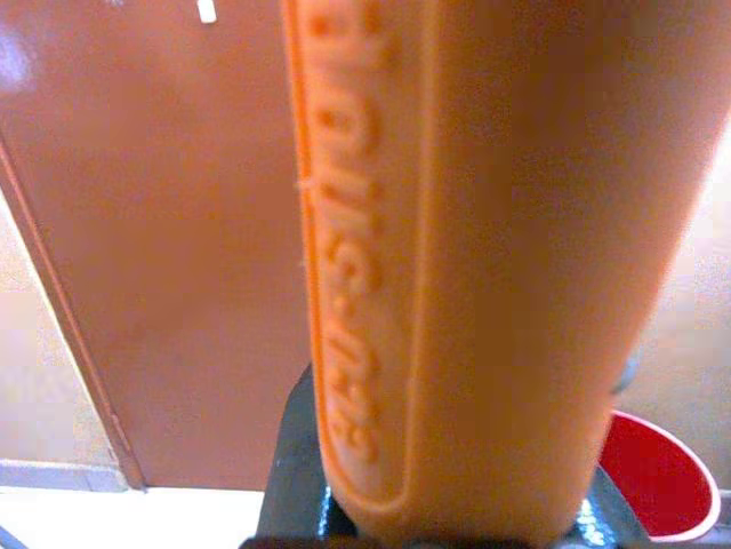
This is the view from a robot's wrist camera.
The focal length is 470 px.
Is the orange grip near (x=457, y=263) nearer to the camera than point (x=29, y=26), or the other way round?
orange grip near (x=457, y=263)

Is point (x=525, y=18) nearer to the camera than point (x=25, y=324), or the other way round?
point (x=525, y=18)

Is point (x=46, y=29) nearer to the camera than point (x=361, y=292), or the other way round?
point (x=361, y=292)

